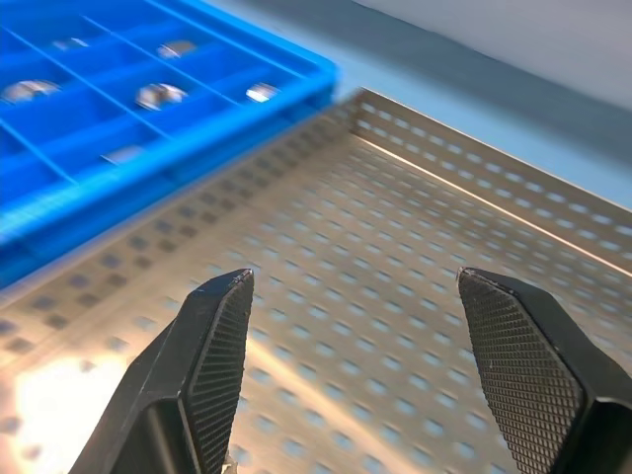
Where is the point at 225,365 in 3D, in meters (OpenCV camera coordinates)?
(-0.016, 0.025, 0.075)

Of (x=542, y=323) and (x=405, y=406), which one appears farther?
(x=405, y=406)

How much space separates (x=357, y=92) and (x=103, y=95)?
0.195 meters

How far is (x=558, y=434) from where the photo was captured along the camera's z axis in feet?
0.201

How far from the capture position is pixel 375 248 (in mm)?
263

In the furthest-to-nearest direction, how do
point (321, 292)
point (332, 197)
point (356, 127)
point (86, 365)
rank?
point (356, 127)
point (332, 197)
point (321, 292)
point (86, 365)

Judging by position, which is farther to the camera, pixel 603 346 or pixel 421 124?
pixel 421 124

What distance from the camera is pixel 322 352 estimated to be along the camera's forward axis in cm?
20.5

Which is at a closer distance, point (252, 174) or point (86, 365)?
point (86, 365)

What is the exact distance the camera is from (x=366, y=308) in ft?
0.749

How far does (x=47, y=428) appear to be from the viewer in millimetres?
162

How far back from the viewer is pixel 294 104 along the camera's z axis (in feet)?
1.008

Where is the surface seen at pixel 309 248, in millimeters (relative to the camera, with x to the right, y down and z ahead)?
(-1, 9, 253)

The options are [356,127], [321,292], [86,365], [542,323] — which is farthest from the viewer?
[356,127]

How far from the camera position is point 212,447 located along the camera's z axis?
0.224 ft

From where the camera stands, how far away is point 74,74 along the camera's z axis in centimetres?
28.8

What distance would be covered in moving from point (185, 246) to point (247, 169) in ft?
0.205

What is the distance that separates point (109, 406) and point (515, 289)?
7.7cm

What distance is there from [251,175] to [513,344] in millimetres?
208

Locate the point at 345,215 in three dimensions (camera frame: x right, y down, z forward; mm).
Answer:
(24, -14, 279)

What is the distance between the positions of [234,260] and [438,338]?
0.128m

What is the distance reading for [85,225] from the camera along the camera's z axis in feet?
0.658

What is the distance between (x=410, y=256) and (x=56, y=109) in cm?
26.1
